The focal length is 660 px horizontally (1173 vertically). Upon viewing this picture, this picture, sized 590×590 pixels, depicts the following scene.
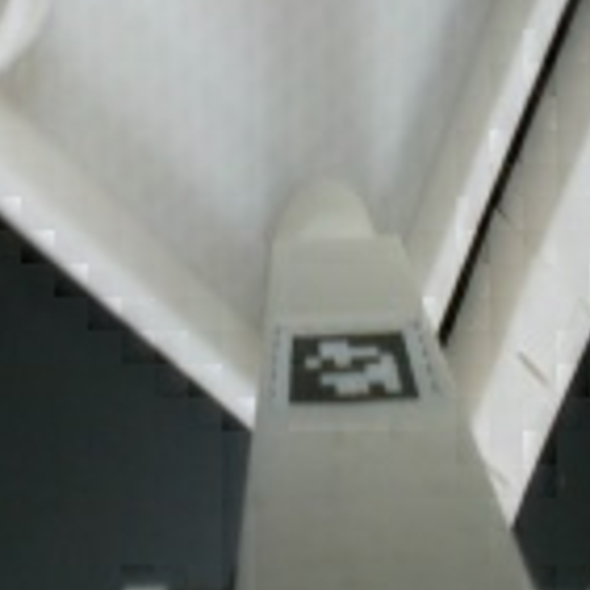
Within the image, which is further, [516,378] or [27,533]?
[27,533]

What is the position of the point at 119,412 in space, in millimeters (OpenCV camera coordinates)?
(-54, 20, 206)

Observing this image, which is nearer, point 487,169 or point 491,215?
point 487,169

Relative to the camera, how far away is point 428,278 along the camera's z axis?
0.592 ft

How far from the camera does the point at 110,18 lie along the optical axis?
18.2cm

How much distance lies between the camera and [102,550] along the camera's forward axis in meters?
0.215

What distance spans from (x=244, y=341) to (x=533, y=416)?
8.3 centimetres

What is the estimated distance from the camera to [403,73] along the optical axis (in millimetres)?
191

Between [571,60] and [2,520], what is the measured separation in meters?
0.188

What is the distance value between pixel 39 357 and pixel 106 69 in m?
0.054

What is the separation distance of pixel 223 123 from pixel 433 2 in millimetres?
63

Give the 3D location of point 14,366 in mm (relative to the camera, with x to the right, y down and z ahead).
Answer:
(-83, 12, 201)

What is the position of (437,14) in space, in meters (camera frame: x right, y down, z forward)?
(0.041, -0.045, 0.188)

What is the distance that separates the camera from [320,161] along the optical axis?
194mm

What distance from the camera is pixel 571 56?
0.188 metres

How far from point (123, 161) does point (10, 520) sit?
7.5cm

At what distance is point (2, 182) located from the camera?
0.540 feet

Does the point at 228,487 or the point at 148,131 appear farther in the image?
the point at 228,487

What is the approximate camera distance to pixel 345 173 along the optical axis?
7.68 inches

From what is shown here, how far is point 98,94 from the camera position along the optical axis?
0.186 m

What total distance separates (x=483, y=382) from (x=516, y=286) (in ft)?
0.058
